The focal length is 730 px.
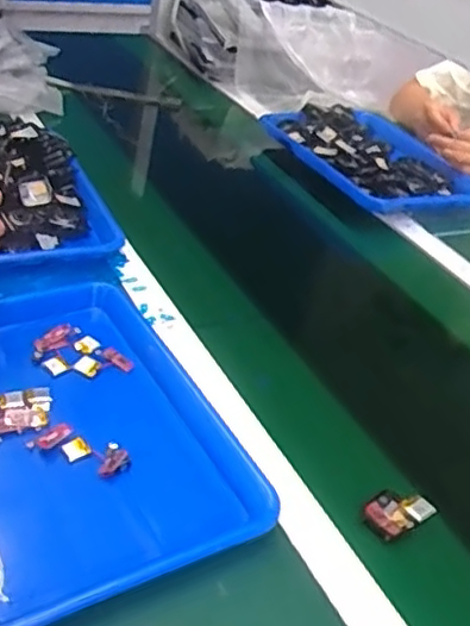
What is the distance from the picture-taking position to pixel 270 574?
544 mm

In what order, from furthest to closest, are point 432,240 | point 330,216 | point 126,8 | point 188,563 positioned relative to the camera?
point 126,8, point 330,216, point 432,240, point 188,563

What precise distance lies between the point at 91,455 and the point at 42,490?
0.047 metres

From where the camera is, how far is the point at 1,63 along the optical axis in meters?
1.074

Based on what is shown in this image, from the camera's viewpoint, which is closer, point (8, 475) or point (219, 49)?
point (8, 475)

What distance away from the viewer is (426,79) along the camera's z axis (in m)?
1.396

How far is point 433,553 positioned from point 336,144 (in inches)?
27.98

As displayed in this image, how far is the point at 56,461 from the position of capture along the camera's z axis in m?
0.588

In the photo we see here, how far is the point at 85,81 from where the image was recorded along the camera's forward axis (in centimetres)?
126.3

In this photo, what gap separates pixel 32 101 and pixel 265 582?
0.812m

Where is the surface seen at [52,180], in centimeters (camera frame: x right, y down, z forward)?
(-22.4, -16.3, 88.1)

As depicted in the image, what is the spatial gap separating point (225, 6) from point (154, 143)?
1.138 ft

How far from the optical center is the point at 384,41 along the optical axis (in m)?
1.389

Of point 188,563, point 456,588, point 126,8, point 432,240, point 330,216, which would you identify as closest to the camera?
point 188,563

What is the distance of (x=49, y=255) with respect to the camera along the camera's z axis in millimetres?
782

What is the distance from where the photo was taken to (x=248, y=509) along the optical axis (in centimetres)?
55.5

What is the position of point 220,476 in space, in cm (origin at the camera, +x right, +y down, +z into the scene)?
(-1.2, 12.8, 58.3)

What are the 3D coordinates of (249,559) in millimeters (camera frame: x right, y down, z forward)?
(10, 179, 546)

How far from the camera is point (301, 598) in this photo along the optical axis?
0.537 metres

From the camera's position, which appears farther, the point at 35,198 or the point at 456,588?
the point at 35,198

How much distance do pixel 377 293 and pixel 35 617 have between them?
1.305 meters

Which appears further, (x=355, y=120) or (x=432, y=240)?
(x=355, y=120)

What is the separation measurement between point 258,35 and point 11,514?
1.047 meters
